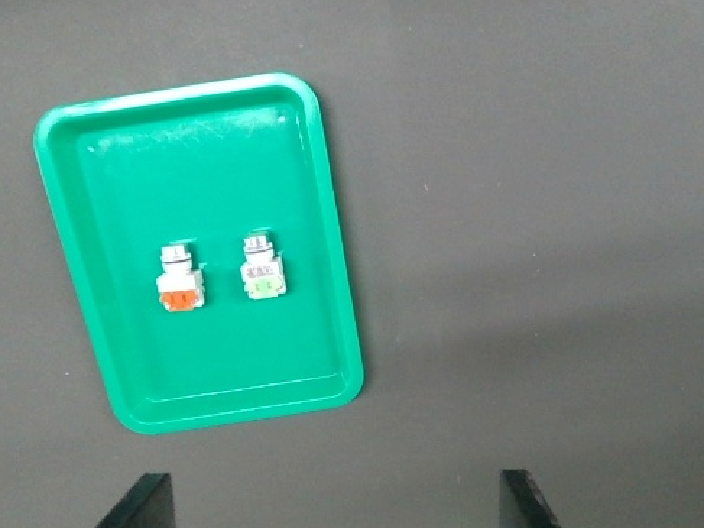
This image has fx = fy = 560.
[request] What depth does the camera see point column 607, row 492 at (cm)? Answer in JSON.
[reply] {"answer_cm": 62.9}
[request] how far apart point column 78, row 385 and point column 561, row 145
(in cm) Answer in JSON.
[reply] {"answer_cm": 56.2}
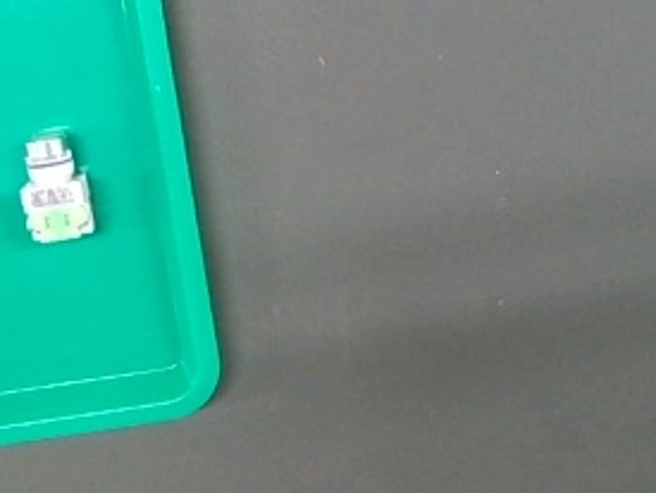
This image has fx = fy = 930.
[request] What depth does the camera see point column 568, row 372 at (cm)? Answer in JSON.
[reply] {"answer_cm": 64.1}
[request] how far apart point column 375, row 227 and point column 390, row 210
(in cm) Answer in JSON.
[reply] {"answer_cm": 1.4}
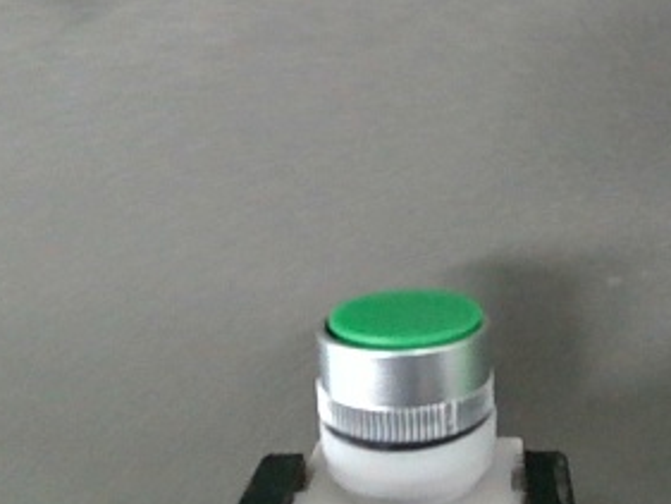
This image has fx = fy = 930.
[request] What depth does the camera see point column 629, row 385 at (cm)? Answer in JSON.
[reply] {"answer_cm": 17.8}
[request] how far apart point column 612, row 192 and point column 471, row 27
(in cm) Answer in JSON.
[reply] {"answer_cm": 4.0}
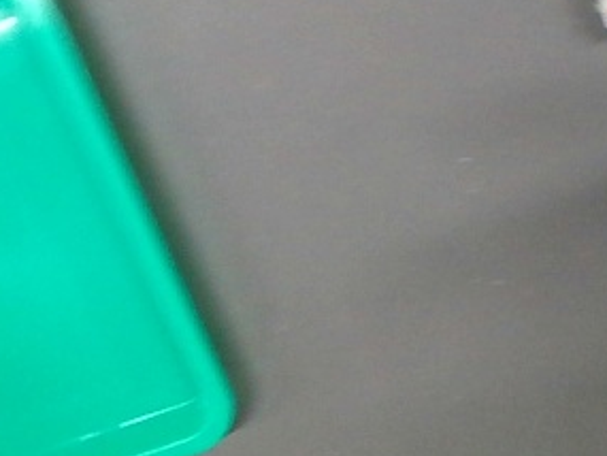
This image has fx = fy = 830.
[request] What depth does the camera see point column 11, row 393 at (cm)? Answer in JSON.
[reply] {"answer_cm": 58.5}
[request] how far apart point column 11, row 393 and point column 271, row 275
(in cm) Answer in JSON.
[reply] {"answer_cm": 19.7}
